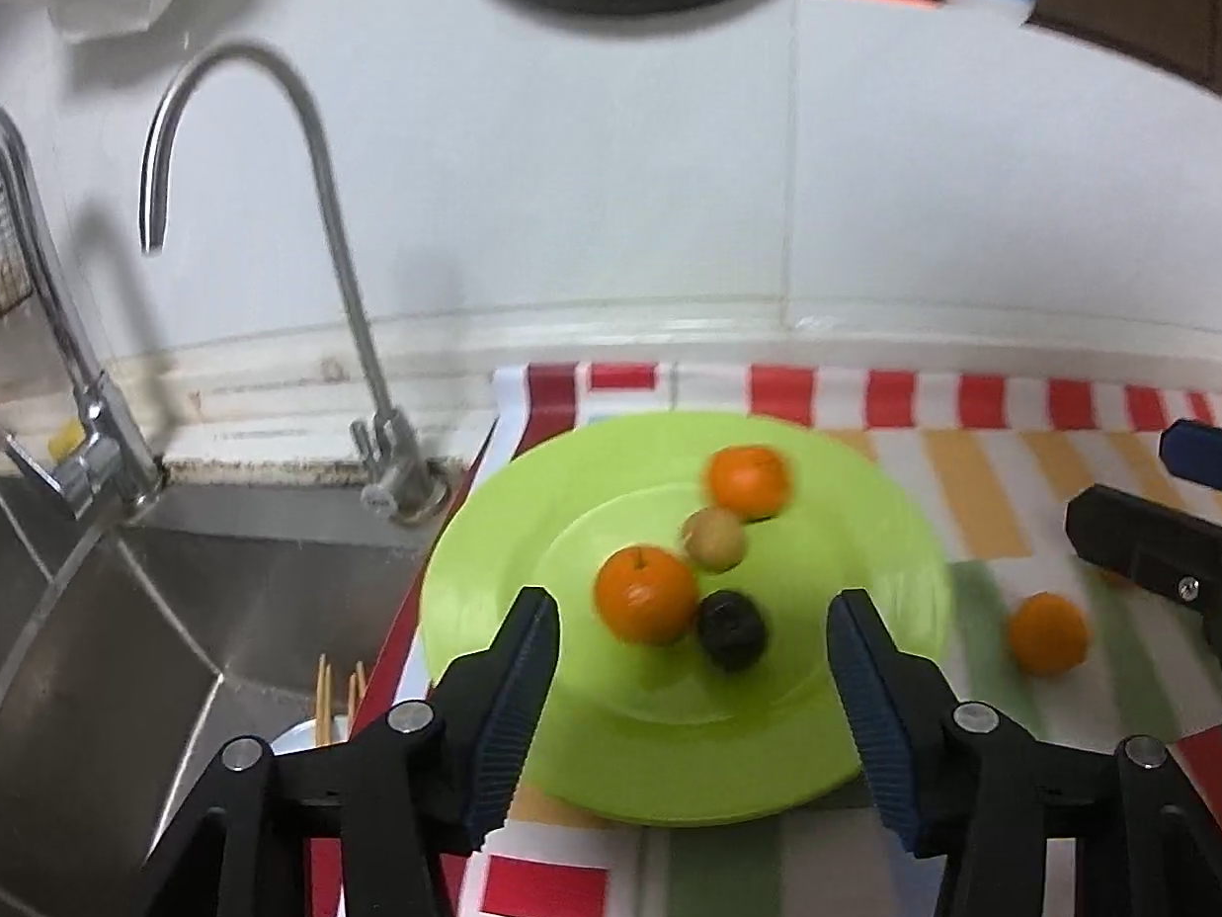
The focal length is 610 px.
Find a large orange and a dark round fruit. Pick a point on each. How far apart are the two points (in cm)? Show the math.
Large orange: pixel (647, 594), depth ≈ 21.7 cm
Dark round fruit: pixel (735, 633), depth ≈ 20.8 cm
Difference in the image plane ≈ 3.4 cm
Depth difference = 21.7 - 20.8 = 0.9 cm
Distance = √(difference in the image plane² + depth difference²) = √(3.4² + 0.9²) = 3.5 cm
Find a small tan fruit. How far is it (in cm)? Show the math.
Location: (712, 536)
Edge pixels: (714, 507), (714, 571)
Apparent size = 571 - 507 = 64 px
True size ≈ 2.7 cm
Distance from the camera = focal length × true size / apparent size = 610 × 2.7 / 64 = 25.7 cm
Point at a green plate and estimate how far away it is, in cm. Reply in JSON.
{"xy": [647, 736], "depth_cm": 19.5}
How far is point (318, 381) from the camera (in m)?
0.372
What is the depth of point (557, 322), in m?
0.366
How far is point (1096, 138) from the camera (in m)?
0.284
